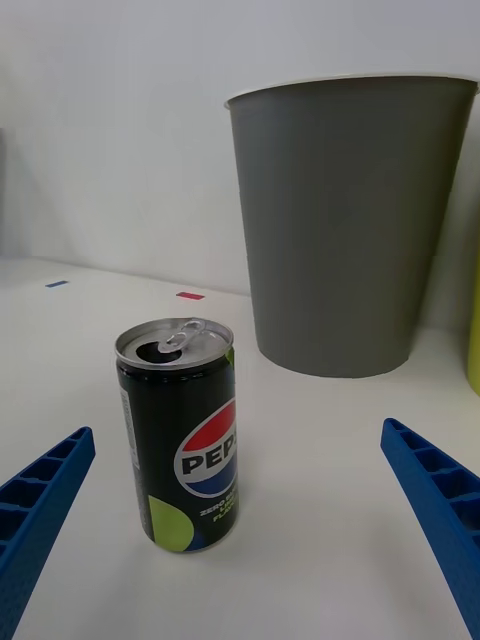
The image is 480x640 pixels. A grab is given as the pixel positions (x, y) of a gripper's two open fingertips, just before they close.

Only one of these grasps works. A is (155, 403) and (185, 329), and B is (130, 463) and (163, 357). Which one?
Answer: B

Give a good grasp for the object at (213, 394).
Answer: [[98, 405], [257, 387]]

